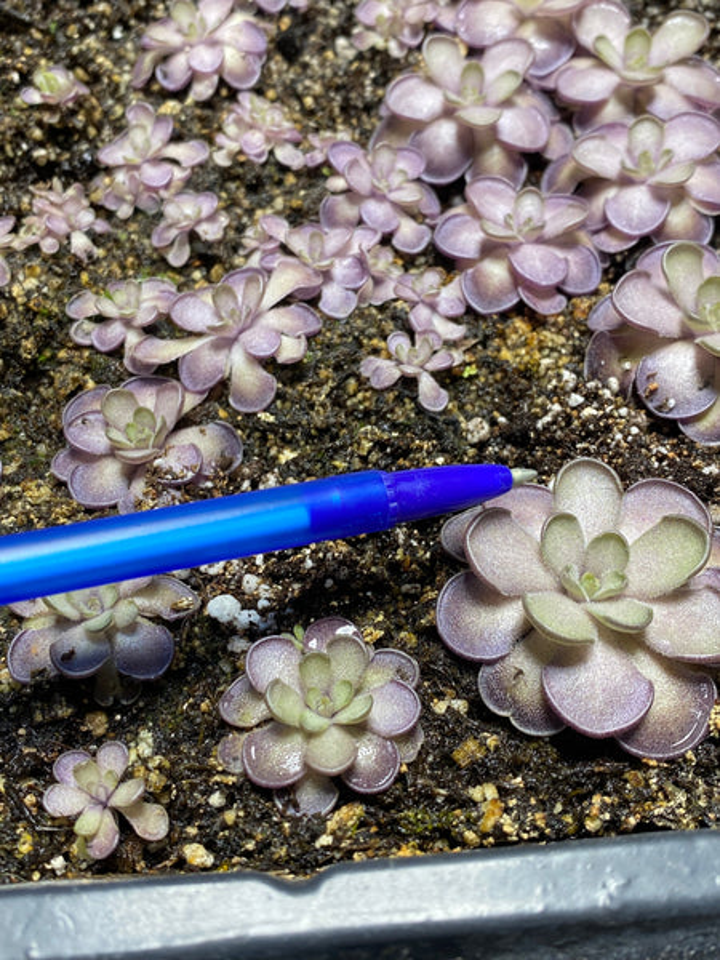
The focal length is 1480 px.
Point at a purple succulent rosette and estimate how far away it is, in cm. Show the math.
Location: (322, 716)
Opposite edges: (218, 748), (413, 690)
Apparent size = sqrt((413 - 218)^2 + (748 - 690)^2) = 203 px
Physical size ≈ 2.6 cm
Depth = focal length * physical size / apparent size = 1480 * 2.6 / 203 = 19.0 cm
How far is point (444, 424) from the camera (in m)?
0.21
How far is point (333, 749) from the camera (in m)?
0.19
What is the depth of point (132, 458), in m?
0.20
